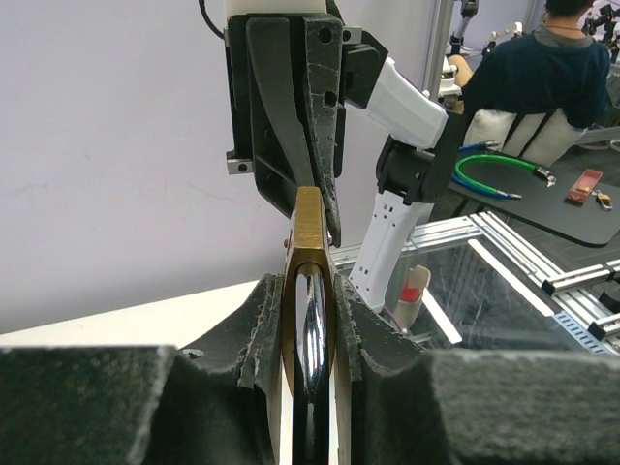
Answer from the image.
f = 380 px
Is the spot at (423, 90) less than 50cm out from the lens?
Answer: No
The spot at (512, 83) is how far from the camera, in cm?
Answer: Approximately 155.0cm
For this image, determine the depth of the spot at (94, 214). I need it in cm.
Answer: Approximately 72.9cm
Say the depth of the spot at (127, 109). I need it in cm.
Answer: Approximately 64.0cm
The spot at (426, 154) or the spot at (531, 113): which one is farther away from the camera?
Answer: The spot at (531, 113)
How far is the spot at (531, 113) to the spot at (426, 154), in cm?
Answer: Approximately 141.7cm
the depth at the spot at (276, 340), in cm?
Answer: Approximately 9.5cm
